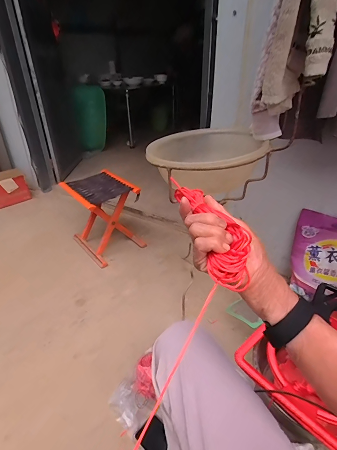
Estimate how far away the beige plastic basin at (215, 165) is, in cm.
81.1
